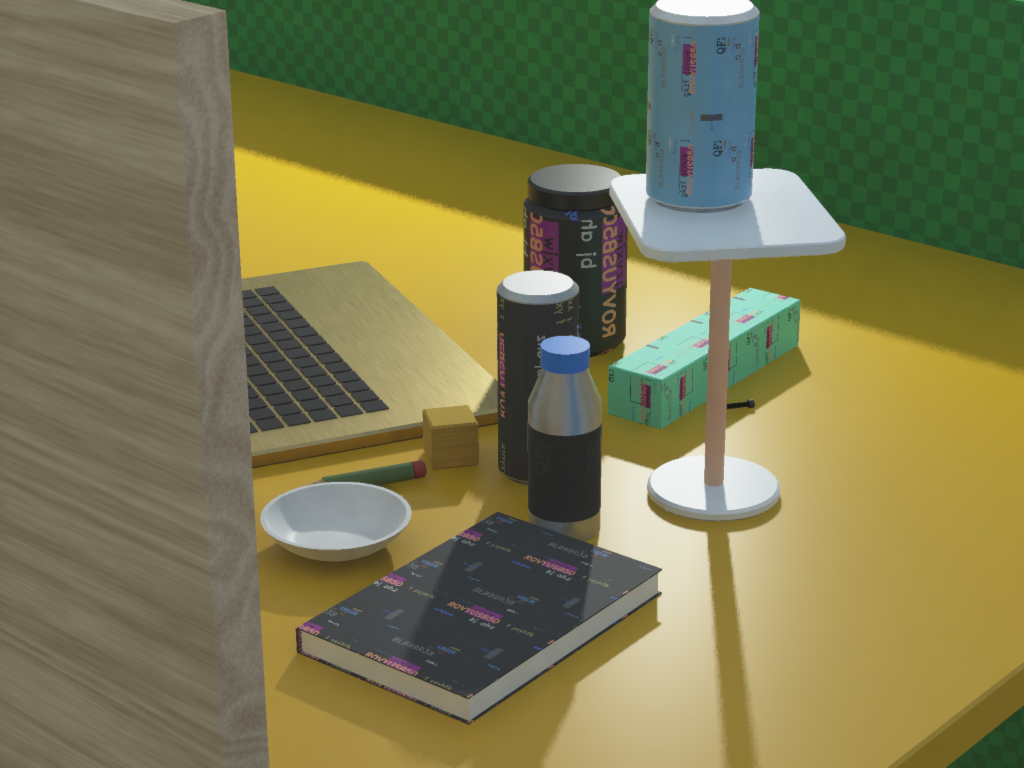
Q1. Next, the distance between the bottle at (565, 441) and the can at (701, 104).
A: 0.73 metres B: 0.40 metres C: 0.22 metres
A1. C

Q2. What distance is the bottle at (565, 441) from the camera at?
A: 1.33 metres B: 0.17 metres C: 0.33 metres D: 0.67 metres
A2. A

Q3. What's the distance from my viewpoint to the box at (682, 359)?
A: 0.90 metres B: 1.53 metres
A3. B

